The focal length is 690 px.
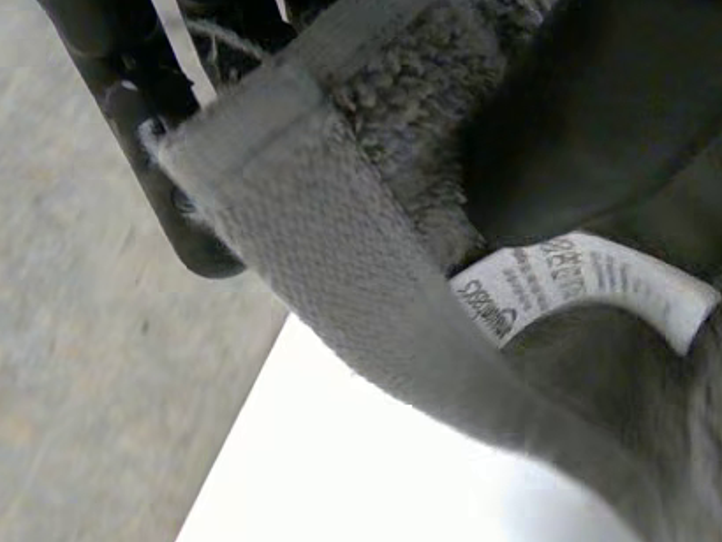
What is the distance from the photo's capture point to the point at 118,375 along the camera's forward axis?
547 millimetres

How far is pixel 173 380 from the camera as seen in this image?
1.850 feet

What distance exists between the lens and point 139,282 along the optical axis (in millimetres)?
555

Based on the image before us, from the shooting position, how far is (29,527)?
20.52 inches

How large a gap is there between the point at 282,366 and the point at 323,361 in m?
0.061

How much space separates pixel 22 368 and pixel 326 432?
0.235 metres

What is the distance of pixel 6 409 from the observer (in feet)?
1.694

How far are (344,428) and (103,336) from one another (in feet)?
0.710

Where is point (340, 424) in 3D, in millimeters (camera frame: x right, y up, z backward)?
(-12, -99, -448)

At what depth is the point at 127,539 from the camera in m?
0.548

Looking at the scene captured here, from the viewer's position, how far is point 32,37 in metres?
0.527

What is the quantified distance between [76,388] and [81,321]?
5.0 cm

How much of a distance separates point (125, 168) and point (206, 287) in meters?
0.113

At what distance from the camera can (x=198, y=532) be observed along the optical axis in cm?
53.4

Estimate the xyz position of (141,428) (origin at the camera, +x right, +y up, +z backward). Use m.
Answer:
(-0.170, -0.123, -0.554)

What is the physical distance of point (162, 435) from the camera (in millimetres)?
560

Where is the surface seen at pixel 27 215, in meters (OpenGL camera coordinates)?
(-0.243, 0.041, -0.523)

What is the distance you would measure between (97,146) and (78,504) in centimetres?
27.1
